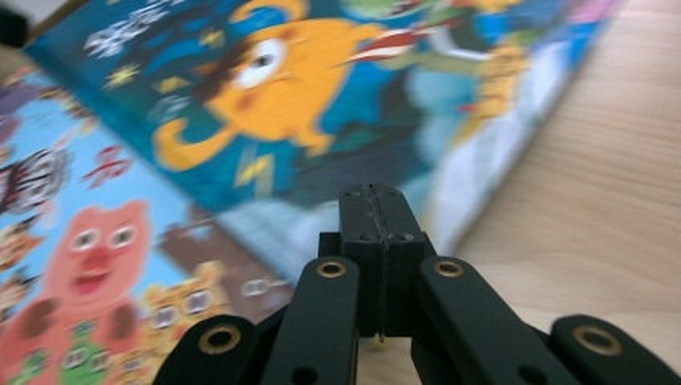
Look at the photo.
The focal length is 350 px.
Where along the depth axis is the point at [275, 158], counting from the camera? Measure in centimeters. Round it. About 15 cm
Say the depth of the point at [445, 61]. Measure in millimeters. About 160 mm
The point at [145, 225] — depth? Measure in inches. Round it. About 6 in
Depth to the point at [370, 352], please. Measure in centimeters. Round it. About 12 cm
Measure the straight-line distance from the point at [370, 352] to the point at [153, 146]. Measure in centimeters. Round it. About 13 cm
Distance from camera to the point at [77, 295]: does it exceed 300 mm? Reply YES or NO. NO
